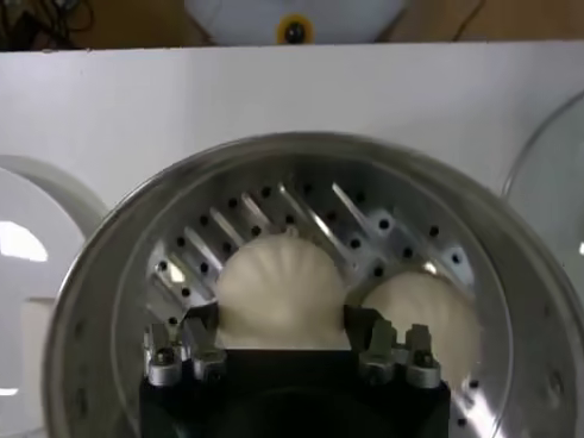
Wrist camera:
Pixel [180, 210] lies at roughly 267 mm from the camera.
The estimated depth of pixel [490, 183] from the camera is 408 mm.
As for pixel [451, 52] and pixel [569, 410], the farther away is pixel [451, 52].
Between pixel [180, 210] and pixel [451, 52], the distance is 314 mm.
